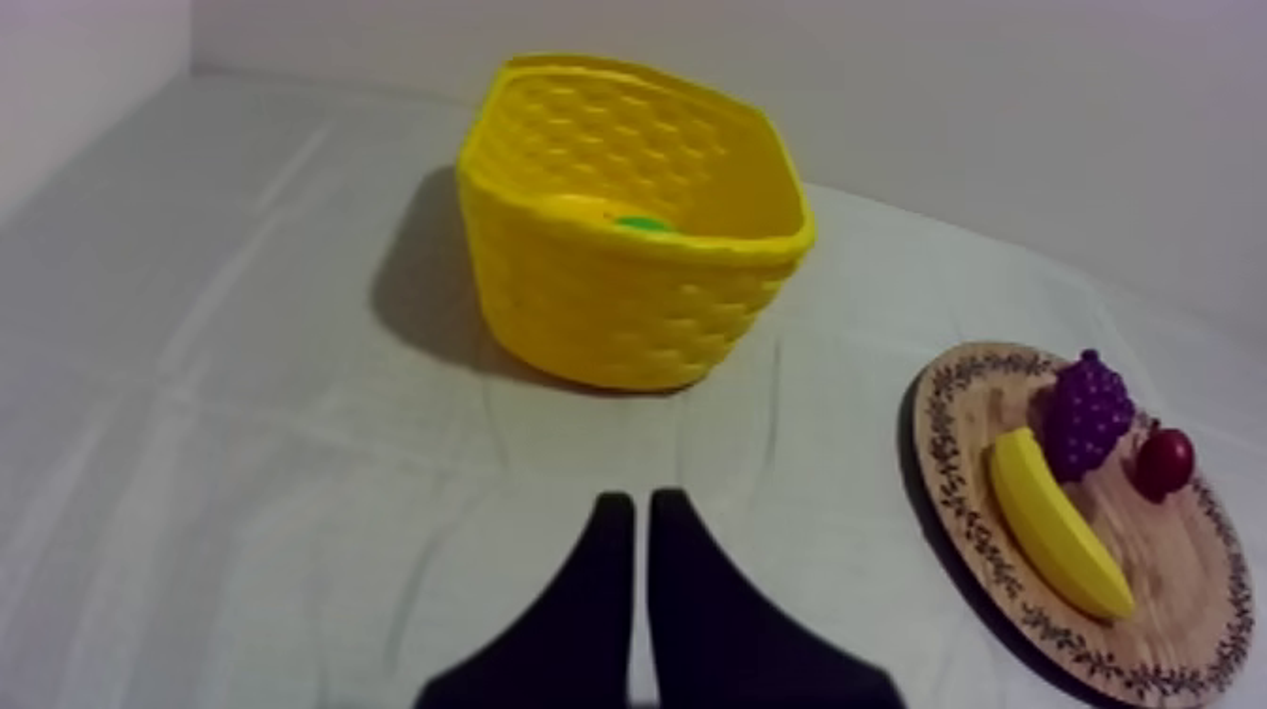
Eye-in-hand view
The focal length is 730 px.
the basket width ... 17.3 centimetres
point-to-point distance the board seen at [1207, 564]–the basket seen at [623, 283] ... 47.9 centimetres
the basket camera range ... 34.4 centimetres
camera depth of the board ... 40.5 centimetres
